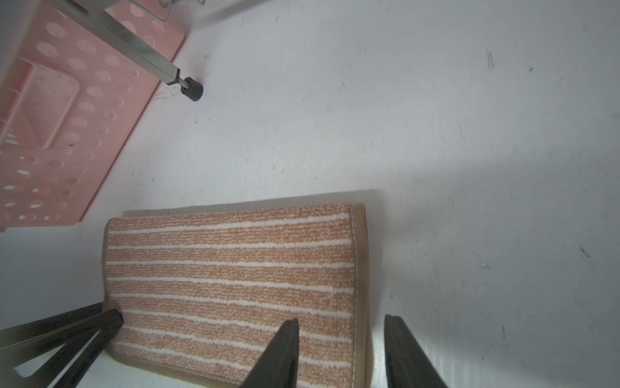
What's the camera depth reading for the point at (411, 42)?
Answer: 138 mm
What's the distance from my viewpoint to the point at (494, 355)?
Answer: 108 mm
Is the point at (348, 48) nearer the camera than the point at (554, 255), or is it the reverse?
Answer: the point at (554, 255)
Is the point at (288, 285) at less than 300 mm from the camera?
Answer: yes
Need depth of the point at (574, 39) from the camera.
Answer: 111 mm
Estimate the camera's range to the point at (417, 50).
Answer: 136 mm
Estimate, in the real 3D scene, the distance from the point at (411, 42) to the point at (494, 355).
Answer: 171 mm
